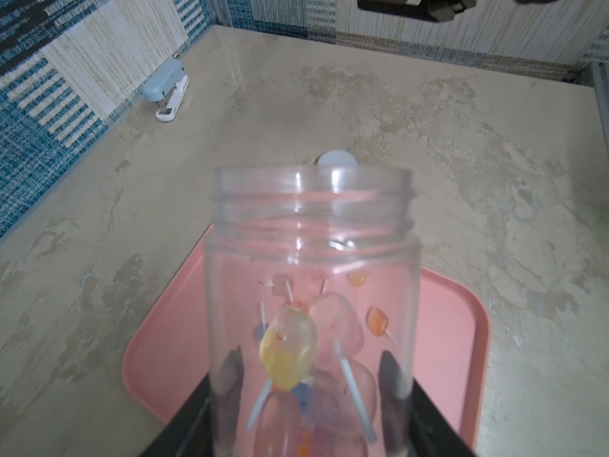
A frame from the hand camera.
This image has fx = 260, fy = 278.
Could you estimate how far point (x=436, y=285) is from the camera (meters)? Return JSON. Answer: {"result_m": 0.26}
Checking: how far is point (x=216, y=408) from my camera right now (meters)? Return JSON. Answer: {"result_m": 0.07}
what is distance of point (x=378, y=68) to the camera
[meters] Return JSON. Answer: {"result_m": 0.43}
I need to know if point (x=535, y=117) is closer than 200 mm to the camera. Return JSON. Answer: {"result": false}
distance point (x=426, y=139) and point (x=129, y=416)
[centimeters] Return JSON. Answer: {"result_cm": 44}
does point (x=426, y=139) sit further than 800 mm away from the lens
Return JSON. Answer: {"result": false}
